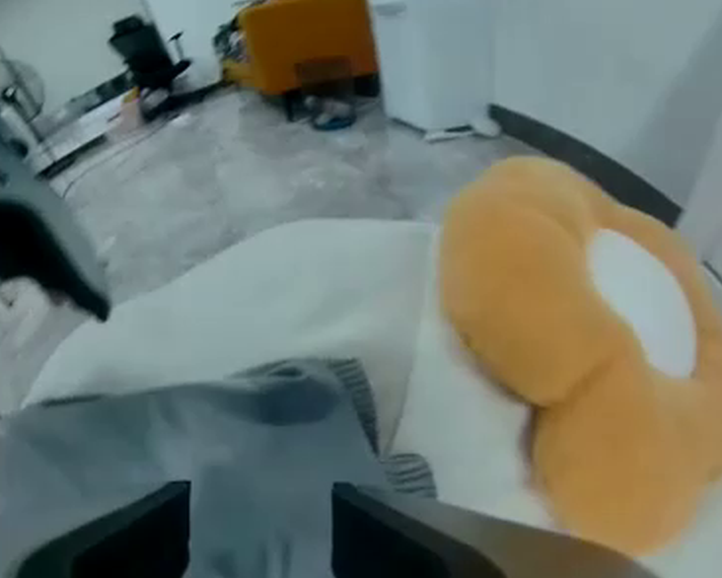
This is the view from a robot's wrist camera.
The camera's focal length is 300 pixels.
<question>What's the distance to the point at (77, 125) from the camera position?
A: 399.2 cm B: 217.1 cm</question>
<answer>B</answer>
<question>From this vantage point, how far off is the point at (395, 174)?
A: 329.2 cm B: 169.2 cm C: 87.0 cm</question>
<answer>C</answer>
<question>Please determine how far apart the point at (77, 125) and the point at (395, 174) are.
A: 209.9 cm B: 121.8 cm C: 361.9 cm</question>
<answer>C</answer>
